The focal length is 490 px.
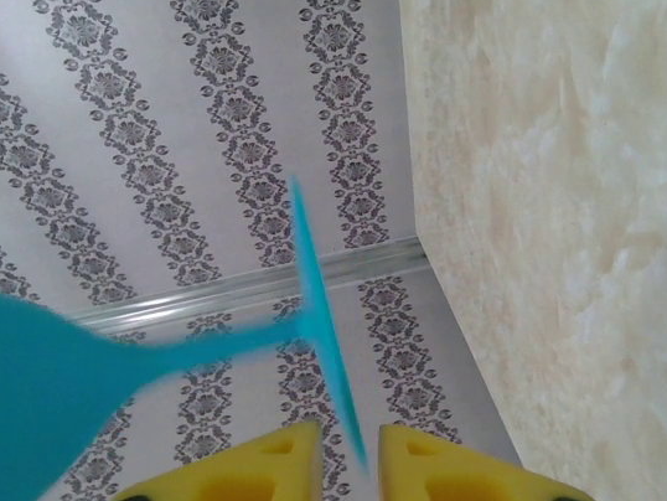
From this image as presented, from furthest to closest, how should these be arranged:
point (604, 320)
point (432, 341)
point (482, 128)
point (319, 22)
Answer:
point (432, 341) > point (319, 22) > point (482, 128) > point (604, 320)

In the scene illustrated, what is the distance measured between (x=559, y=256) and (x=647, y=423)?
0.098 meters

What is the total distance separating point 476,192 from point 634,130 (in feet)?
0.692

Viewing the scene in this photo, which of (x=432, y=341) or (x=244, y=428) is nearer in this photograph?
(x=244, y=428)

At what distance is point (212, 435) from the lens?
59.9 centimetres

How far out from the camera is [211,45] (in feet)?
1.839

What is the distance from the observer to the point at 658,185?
0.183 meters

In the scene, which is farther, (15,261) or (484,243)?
(15,261)

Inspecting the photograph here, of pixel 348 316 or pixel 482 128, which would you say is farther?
pixel 348 316

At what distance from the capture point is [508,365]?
416 millimetres

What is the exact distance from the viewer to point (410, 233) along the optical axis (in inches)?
30.08

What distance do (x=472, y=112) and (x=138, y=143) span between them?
42.9 cm

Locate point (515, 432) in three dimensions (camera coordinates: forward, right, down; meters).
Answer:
(0.437, 0.167, 0.167)

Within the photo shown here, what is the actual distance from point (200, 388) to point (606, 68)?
1.981ft

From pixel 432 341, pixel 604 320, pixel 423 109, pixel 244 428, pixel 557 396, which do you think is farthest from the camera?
pixel 432 341

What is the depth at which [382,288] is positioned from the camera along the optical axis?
74.4cm

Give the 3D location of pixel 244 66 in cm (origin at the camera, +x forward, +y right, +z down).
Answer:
(58.0, -10.3, -21.5)

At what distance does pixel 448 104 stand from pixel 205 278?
48.1cm

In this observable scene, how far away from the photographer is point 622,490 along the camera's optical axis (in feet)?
0.849

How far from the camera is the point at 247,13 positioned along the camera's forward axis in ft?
1.787

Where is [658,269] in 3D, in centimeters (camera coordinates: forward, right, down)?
(19.3, 13.3, 0.8)

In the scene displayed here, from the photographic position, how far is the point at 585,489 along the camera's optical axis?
308 mm

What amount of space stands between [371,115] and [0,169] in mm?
469
